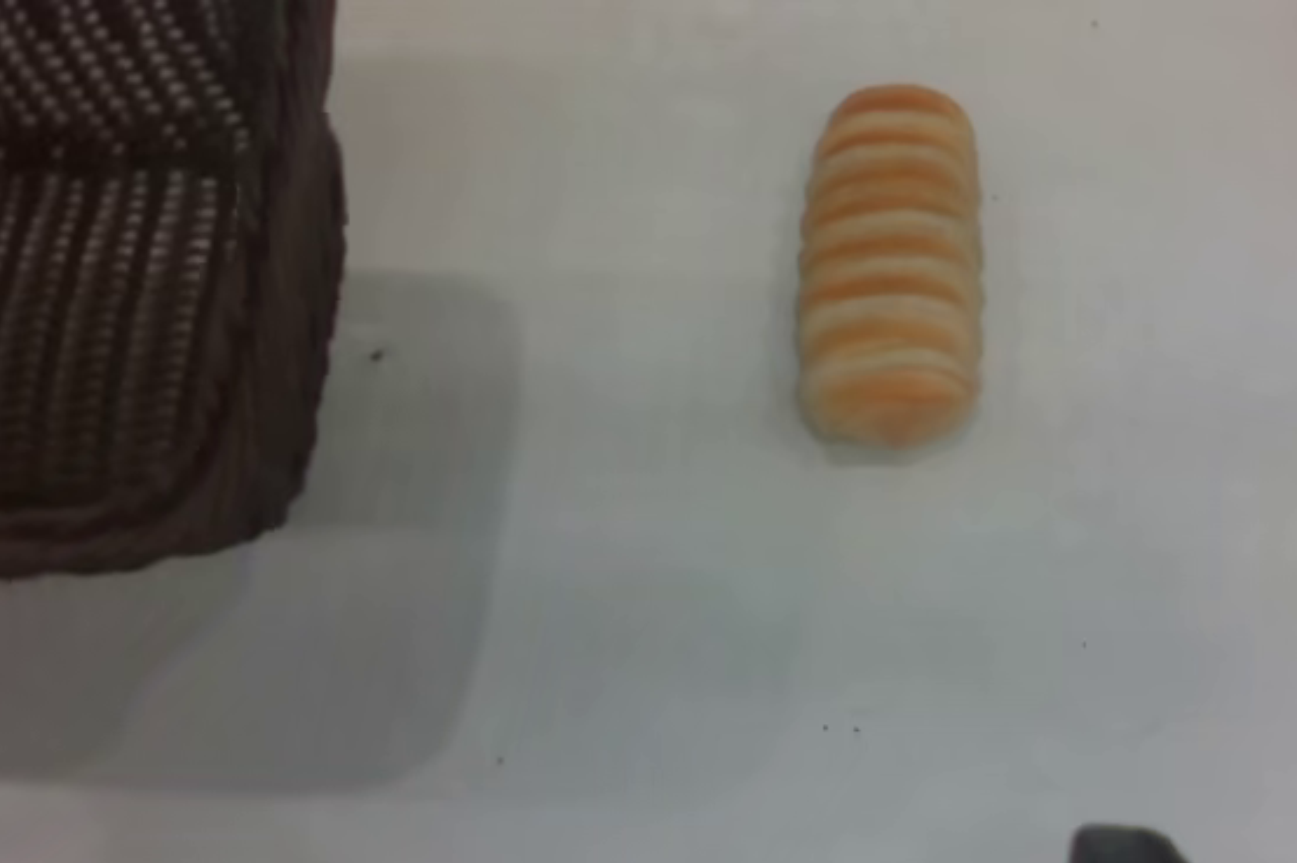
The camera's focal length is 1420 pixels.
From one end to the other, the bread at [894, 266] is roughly 5 inches.
